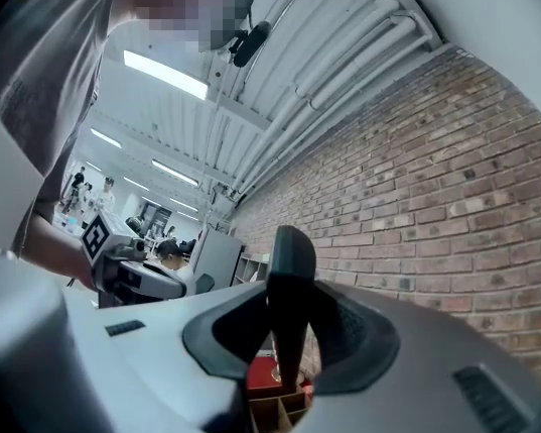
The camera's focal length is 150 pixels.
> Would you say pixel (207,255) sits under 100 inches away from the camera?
yes
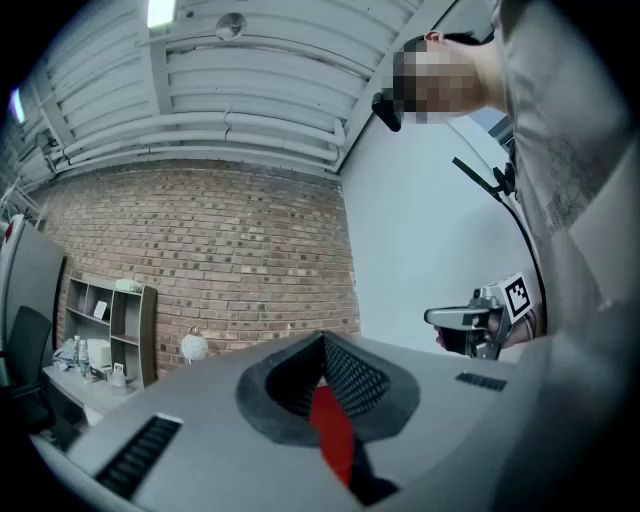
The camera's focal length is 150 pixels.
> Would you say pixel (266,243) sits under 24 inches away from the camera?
no
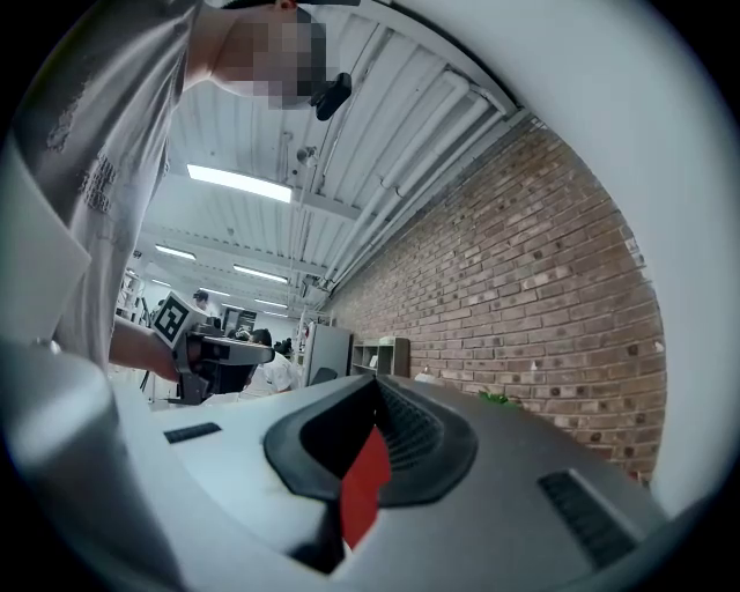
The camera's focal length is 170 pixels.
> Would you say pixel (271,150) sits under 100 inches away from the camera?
yes
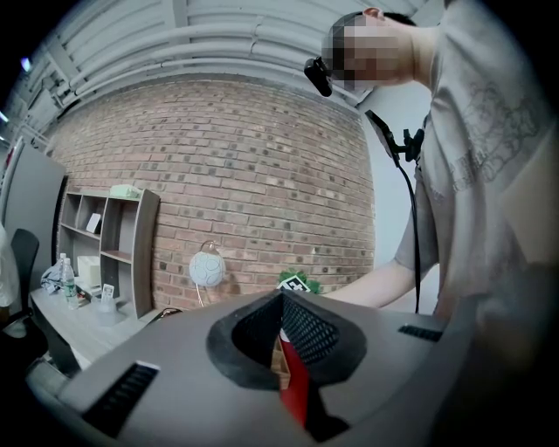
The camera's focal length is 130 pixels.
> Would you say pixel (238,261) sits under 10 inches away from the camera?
no
